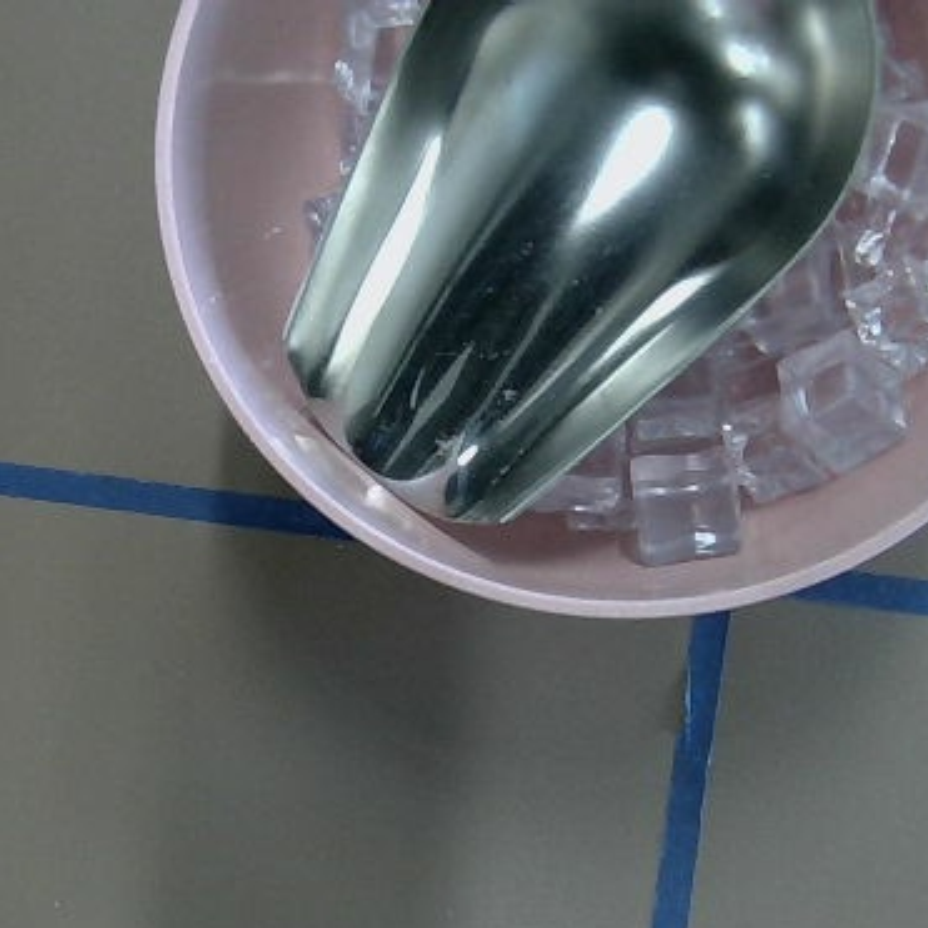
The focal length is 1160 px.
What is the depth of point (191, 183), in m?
0.26
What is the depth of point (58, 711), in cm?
35.0
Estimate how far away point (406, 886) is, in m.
0.34
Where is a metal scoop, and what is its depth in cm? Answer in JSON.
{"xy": [586, 176], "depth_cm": 25.8}
